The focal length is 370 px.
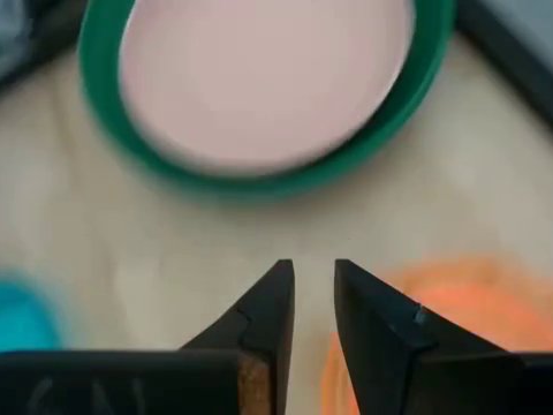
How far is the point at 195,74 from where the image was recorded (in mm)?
266

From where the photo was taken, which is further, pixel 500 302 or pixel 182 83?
pixel 182 83

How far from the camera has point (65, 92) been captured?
31.5 centimetres

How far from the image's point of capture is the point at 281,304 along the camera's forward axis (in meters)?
0.075

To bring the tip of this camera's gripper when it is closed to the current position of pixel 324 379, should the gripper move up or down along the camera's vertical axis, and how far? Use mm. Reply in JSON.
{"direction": "down", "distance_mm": 81}

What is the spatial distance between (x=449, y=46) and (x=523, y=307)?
0.171 metres

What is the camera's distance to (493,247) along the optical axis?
0.213 metres

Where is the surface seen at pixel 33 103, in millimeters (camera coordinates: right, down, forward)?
(-211, -91, 320)

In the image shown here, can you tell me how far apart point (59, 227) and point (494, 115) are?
0.316 meters

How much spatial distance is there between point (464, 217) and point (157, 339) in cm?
20.9

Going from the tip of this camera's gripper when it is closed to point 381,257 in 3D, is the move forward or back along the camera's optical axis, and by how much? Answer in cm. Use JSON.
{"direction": "forward", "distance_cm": 11.7}

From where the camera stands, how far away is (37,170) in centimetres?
30.1

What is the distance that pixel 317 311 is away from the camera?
0.226 meters

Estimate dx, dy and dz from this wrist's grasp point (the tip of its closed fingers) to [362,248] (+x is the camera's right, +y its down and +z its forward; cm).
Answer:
(4.3, 0.6, 12.1)

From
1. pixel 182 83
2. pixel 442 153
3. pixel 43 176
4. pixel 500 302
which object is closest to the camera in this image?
pixel 500 302

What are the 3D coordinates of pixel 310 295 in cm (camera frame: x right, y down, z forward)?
(2.1, 5.5, 22.9)

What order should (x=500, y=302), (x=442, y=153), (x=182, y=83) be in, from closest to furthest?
1. (x=500, y=302)
2. (x=442, y=153)
3. (x=182, y=83)

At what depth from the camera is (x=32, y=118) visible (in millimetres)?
316

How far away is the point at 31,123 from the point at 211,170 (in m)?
0.193

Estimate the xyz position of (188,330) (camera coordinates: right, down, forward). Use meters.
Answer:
(-0.057, 0.080, 0.240)

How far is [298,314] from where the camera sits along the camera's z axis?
228 mm

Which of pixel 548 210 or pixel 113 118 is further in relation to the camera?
pixel 113 118

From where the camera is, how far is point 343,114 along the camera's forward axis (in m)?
0.223

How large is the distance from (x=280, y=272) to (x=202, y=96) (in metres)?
0.198

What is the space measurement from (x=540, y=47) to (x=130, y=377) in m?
0.278

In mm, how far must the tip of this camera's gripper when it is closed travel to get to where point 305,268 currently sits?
127

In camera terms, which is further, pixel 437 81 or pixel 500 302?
pixel 437 81
